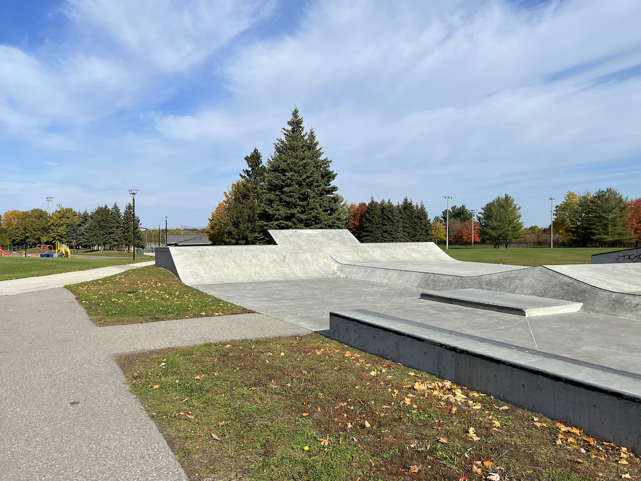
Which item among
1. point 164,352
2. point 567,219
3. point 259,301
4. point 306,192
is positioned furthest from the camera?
point 567,219

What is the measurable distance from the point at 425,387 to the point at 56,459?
10.9 feet

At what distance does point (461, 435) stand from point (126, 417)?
2.91 metres

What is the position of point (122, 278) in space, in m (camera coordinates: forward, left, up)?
(15.61, 8.11, -1.56)

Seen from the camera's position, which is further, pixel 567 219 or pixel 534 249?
pixel 567 219

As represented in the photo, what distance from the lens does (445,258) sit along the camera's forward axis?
21391 millimetres

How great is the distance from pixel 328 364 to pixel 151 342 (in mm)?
3011

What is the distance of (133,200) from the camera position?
4175 cm

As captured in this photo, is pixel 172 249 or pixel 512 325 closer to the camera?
pixel 512 325

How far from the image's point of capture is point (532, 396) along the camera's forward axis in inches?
137

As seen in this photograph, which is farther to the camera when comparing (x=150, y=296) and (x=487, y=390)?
(x=150, y=296)

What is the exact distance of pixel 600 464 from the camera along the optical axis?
269 centimetres

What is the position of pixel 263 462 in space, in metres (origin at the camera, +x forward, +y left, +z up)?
(2.73, 0.41, -1.59)

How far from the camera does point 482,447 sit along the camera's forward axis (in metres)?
2.91

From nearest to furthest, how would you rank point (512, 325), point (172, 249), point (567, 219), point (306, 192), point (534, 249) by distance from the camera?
point (512, 325) < point (172, 249) < point (306, 192) < point (534, 249) < point (567, 219)

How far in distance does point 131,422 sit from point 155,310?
5.96 metres

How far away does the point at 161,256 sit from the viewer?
1909 centimetres

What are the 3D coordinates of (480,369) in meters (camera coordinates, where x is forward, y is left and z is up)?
(3.99, -1.67, -1.34)

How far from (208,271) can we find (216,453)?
13.2m

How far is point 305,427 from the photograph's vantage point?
3.25 meters

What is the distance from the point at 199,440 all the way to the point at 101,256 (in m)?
59.3

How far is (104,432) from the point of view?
10.4ft

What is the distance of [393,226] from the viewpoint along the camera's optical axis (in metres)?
63.1
